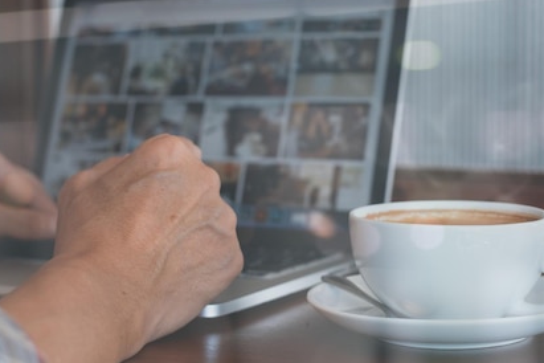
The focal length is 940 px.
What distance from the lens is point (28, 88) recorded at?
1.07 m

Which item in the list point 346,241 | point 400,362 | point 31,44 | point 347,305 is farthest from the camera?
point 31,44

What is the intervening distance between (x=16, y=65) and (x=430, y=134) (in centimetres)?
50

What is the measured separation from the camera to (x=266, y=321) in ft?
1.71

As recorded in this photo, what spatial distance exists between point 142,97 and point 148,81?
0.05 feet

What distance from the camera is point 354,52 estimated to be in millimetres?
763

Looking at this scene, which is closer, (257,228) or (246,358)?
(246,358)

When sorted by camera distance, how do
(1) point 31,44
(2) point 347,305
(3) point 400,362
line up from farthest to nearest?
(1) point 31,44 → (2) point 347,305 → (3) point 400,362

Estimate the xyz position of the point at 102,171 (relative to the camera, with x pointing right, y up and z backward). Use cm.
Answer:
(-10, 1, -54)

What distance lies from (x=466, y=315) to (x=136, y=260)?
0.16 m

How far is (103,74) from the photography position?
0.86 metres

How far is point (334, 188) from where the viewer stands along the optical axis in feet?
2.47

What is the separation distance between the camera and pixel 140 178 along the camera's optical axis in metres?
0.51

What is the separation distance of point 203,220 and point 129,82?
14.5 inches

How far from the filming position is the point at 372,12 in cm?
77

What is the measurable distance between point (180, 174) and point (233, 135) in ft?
0.93

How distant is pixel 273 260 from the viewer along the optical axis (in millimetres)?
662

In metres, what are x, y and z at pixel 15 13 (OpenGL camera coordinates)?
(-0.29, 0.19, -1.07)

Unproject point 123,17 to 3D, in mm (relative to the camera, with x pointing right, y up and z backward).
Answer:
(-136, 150, -864)

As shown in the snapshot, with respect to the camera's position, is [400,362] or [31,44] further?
[31,44]

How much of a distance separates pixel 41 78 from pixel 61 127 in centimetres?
20

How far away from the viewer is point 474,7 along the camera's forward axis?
80 centimetres
